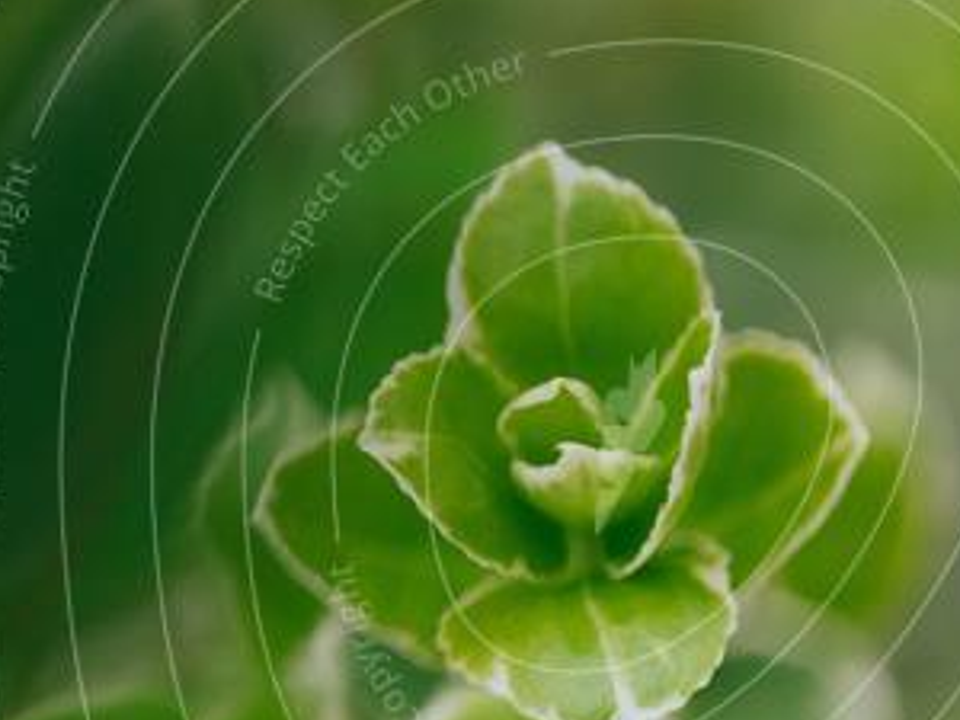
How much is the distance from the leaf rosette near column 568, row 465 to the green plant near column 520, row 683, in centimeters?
roughly 1.7 cm
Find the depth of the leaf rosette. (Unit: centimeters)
roughly 23.6 cm
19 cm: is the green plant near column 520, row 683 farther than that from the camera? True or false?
true
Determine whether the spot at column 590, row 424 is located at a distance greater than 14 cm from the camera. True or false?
true
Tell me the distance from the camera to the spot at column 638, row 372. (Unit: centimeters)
roughly 24.3 cm
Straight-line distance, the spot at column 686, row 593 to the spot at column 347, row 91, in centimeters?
roughly 5.1 cm
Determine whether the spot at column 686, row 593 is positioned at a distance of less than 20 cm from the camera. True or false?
false
